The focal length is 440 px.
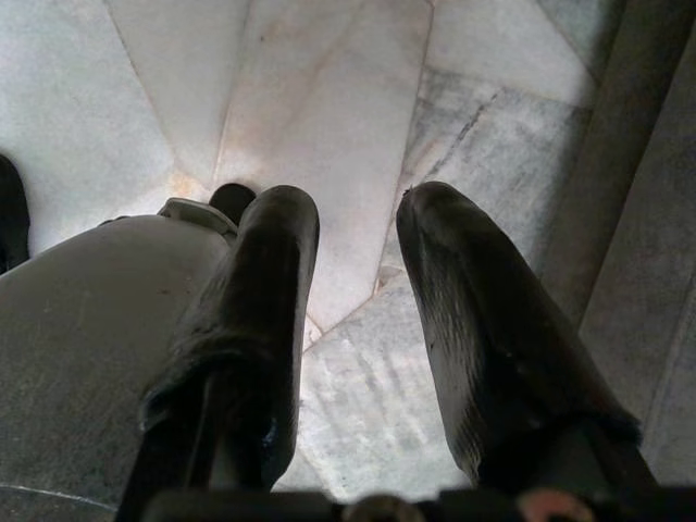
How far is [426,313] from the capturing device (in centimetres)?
9.0

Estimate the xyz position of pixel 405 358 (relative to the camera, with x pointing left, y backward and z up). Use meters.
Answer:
(-0.087, -0.674, -0.159)

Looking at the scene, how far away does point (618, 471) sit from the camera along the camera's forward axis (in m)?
0.064

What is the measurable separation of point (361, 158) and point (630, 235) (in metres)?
0.332

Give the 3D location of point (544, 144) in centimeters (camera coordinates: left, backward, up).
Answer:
(-28.1, -62.9, 15.8)

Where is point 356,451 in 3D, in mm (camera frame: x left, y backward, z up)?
(-13, -707, -317)

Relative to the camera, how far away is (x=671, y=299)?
0.395 m

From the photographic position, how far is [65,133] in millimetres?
557

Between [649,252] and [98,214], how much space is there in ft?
2.084

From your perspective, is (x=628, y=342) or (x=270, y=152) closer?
(x=628, y=342)

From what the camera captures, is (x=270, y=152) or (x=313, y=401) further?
(x=313, y=401)

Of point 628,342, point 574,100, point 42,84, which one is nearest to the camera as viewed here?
point 628,342

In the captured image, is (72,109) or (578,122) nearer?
(72,109)

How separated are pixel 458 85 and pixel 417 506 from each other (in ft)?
2.055

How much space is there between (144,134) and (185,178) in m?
0.075

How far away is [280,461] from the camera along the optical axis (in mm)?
79

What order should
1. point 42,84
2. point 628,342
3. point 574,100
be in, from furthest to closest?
point 574,100 → point 42,84 → point 628,342

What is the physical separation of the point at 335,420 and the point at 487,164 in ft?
1.475

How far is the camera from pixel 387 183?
610mm

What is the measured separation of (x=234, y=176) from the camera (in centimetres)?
58.4

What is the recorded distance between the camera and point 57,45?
54.6 cm

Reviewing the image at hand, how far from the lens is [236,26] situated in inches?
22.24

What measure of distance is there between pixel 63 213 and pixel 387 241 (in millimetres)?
427
